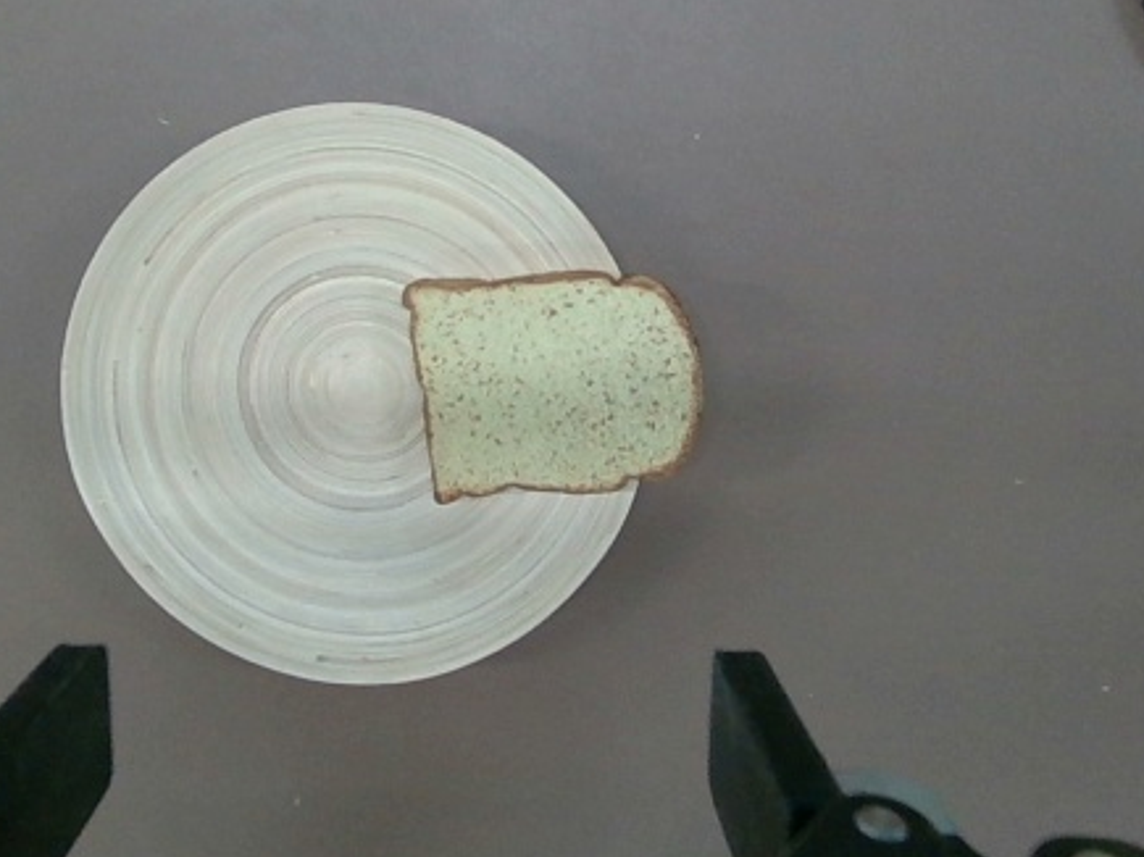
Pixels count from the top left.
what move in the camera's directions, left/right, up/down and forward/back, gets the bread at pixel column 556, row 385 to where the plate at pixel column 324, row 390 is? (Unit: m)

left 0.121 m, then down 0.007 m, then forward 0.044 m

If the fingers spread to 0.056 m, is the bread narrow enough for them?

no

